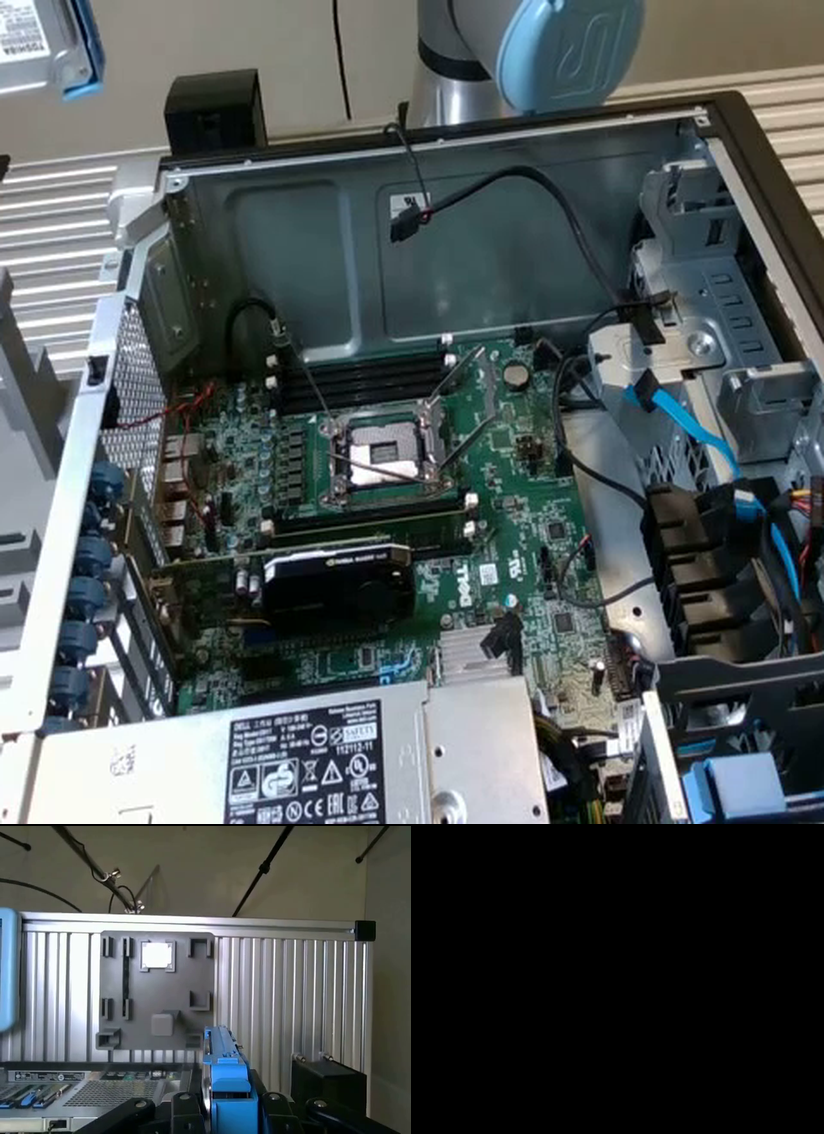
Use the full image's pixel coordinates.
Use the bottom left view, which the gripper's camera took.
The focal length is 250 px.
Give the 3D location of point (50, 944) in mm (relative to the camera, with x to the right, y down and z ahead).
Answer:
(-284, -71, 461)

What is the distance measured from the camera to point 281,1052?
1.575 feet

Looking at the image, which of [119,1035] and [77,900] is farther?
[77,900]

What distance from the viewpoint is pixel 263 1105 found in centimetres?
9.4

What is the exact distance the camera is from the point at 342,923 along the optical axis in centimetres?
48.3

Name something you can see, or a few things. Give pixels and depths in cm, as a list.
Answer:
- grey tray [157, 993]: 46.2 cm
- small silver chip [157, 956]: 44.8 cm

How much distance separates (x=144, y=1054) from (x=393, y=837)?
1483 mm

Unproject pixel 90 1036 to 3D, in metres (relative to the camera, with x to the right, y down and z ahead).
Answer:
(-0.210, 0.098, 0.461)

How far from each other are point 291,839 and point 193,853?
529 millimetres

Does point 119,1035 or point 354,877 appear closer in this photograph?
point 119,1035

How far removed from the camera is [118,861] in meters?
1.29

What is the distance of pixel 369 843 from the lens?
1334mm

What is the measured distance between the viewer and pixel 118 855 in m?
1.29

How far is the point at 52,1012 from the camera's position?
459mm

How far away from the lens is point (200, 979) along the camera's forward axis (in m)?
0.47

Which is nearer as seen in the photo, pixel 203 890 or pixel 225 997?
pixel 225 997

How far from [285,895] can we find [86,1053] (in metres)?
1.22

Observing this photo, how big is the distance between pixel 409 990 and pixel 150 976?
3.644ft
